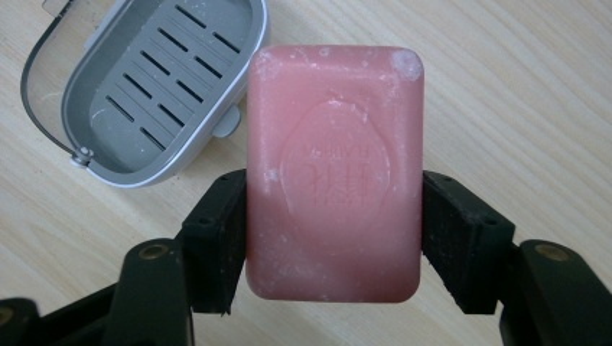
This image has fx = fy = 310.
- What's the distance from my viewpoint to the point at (x=498, y=55)? [cm] A rough figure will do.
- 21 centimetres
- How far from the camera would you say the dish at (x=155, y=87) is? [cm] A rough figure will do.
- 17 centimetres
- what depth is the point at (x=377, y=330) at
[cm] A rough figure will do.
- 22 centimetres
- At what distance from the camera does the point at (x=287, y=224) appear? [cm] A rough figure will do.
- 9 centimetres
- Depth estimate for the point at (x=130, y=43), please. [cm] A rough figure will do.
- 18 centimetres
